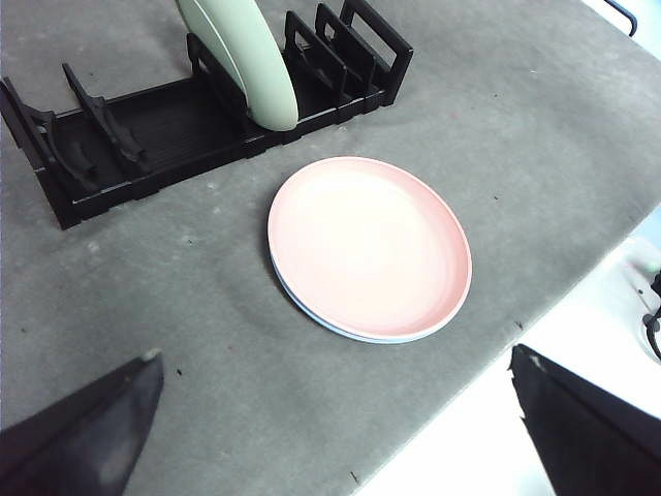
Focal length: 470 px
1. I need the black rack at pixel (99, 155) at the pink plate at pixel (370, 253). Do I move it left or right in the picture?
Right
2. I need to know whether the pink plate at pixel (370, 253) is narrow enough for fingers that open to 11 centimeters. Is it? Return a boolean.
False
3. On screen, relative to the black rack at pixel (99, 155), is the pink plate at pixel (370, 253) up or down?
Down
